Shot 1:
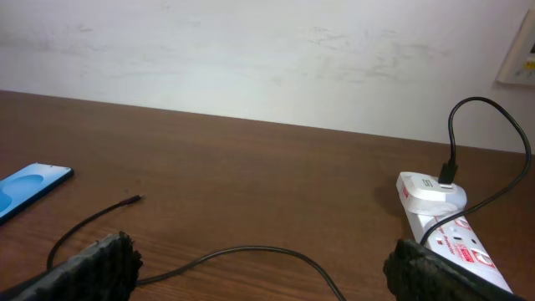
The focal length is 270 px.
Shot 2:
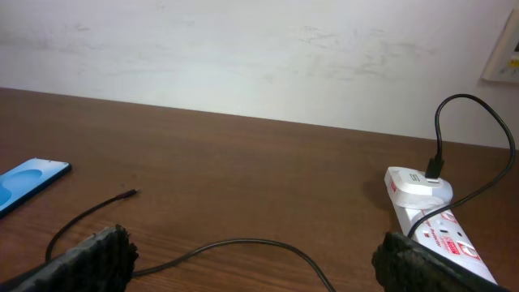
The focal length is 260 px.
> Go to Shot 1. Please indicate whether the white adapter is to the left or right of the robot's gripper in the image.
Right.
